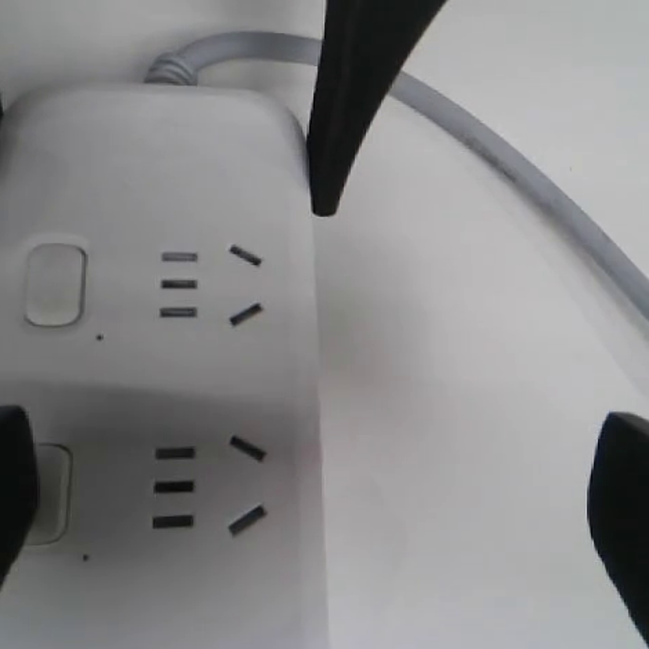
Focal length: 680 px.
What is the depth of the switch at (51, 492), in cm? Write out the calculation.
Actual size: about 1.9 cm
Edge pixels: (46, 543), (56, 443)
Size in pixels = sqrt((56 - 46)^2 + (543 - 443)^2) = 100 px
Depth = focal length * actual size / size in pixels = 680 * 1.9 / 100 = 12.9 cm
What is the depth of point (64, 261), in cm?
14.8
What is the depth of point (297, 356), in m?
0.15
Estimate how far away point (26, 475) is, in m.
0.12
